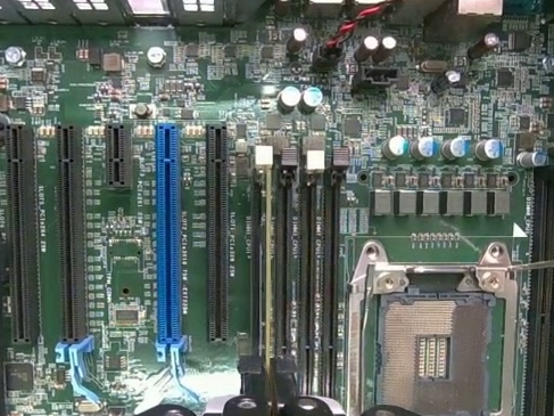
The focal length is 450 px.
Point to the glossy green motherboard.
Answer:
(134,262)

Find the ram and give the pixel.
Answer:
(267, 275)

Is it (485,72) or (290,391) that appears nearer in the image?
(290,391)

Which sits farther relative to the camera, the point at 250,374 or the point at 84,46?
the point at 84,46

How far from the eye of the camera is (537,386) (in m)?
0.21

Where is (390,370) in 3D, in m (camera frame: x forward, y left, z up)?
(0.198, -0.050, -0.072)

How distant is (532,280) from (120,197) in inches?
7.31

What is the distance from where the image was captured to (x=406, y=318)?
198 millimetres

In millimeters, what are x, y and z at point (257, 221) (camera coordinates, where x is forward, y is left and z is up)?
(191, 8, -6)

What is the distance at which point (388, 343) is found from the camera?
0.648 feet

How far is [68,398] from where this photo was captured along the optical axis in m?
0.18

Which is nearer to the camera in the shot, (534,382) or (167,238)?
(167,238)

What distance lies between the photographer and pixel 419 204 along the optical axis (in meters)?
0.20

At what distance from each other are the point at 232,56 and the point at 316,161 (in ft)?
0.19

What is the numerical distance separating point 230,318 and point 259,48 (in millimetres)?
116

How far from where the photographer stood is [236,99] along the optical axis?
0.19 metres

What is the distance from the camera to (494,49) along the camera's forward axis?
0.20 metres

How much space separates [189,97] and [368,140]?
0.08 m

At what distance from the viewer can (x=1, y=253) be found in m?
0.17
